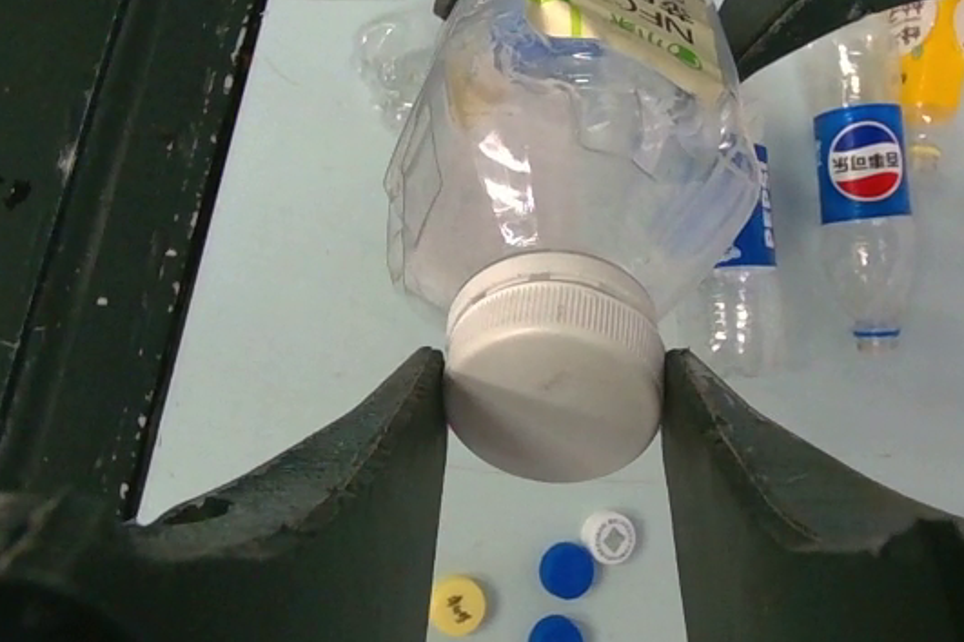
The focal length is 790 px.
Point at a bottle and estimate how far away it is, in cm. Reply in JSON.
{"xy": [846, 60], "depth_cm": 53.3}
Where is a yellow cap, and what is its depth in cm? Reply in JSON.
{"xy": [456, 613], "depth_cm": 41.5}
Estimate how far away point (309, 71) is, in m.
0.431
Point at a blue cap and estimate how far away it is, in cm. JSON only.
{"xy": [569, 564], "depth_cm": 44.7}
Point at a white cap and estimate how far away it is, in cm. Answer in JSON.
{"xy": [552, 343], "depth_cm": 12.9}
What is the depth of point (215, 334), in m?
0.397
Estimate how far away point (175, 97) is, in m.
0.401
